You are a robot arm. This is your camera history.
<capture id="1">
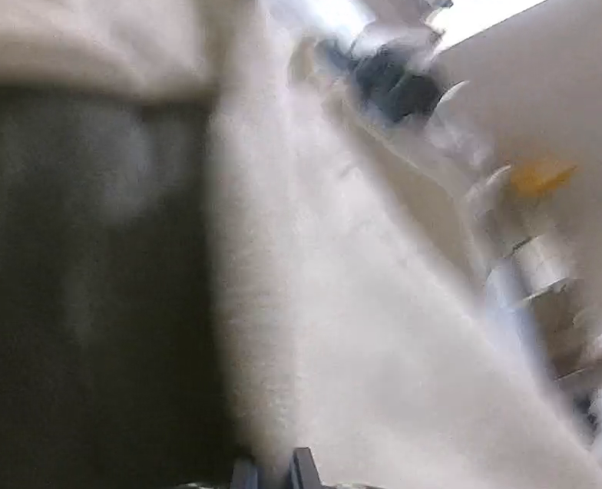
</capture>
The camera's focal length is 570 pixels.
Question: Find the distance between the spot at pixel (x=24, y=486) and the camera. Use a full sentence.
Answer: The camera depth at the spot at pixel (x=24, y=486) is 0.144 metres.

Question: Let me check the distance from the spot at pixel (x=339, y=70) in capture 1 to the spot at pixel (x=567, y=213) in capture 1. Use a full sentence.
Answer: The distance of the spot at pixel (x=339, y=70) in capture 1 from the spot at pixel (x=567, y=213) in capture 1 is about 2.447 metres.

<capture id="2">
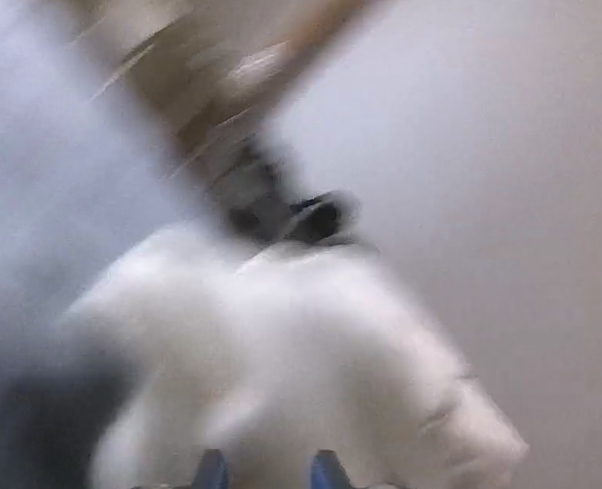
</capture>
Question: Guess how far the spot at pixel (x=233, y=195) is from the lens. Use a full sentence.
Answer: The spot at pixel (x=233, y=195) appears at a camera distance of 1.842 metres.

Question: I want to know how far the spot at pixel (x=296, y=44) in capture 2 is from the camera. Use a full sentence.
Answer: The camera is separated from the spot at pixel (x=296, y=44) in capture 2 by 2.002 metres.

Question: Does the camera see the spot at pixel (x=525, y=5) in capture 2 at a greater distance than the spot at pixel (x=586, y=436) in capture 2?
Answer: yes

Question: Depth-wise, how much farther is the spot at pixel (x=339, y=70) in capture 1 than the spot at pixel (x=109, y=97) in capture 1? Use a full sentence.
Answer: The depth gap between the spot at pixel (x=109, y=97) in capture 1 and the farther spot at pixel (x=339, y=70) in capture 1 is 0.527 metres.

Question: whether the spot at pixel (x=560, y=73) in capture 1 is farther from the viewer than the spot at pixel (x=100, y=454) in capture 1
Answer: yes

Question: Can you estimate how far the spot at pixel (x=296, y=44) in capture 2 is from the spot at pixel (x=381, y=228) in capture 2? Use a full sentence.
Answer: distance from the spot at pixel (x=381, y=228) in capture 2 to the spot at pixel (x=296, y=44) in capture 2 is roughly 0.744 metres

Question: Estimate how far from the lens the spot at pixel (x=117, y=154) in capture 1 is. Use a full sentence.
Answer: The range from the camera to the spot at pixel (x=117, y=154) in capture 1 is 0.257 metres.

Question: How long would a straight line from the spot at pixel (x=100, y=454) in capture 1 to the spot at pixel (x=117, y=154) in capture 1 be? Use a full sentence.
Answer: Between the spot at pixel (x=100, y=454) in capture 1 and the spot at pixel (x=117, y=154) in capture 1, the distance is 0.141 metres.

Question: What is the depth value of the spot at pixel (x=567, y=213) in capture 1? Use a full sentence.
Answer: The distance between the camera and the spot at pixel (x=567, y=213) in capture 1 comes out to 2.830 metres.

